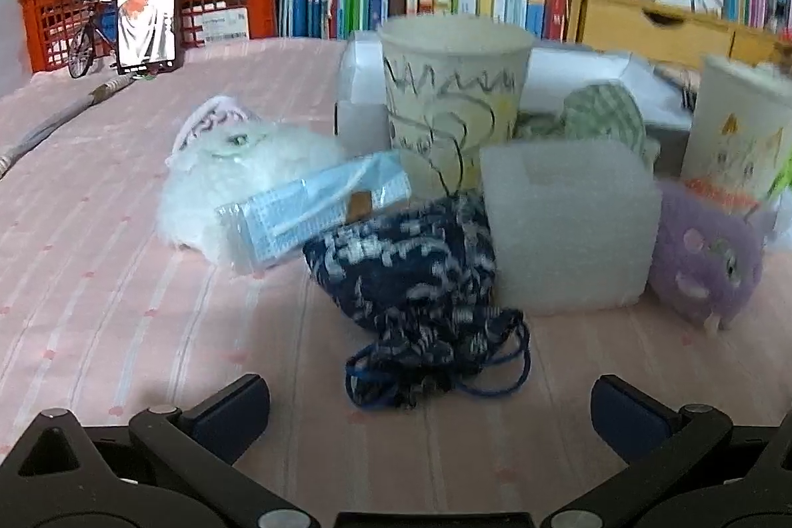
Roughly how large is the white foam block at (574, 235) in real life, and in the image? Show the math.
Physical size ≈ 6.7 cm
Edges: (569, 140), (578, 311)
Size in pixels = √((578 − 569)² + (311 − 140)²) = 171 px
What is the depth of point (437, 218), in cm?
18.9
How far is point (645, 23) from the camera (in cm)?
56.2
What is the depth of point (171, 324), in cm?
17.7
